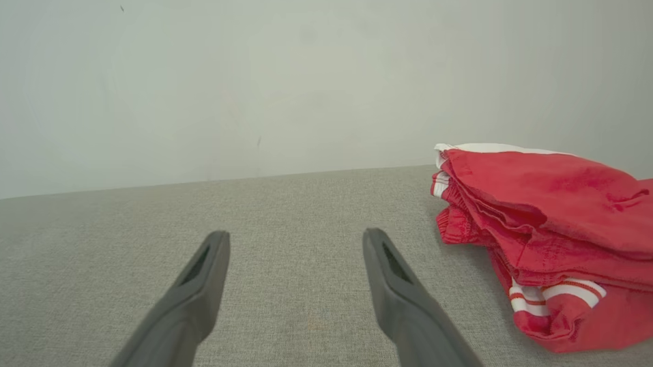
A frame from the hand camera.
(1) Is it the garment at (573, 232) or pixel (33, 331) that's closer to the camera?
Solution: the garment at (573, 232)
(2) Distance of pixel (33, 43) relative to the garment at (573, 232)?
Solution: 0.814 m
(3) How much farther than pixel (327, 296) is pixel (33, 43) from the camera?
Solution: 0.332 m
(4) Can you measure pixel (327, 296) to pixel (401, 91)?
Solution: 0.463 m
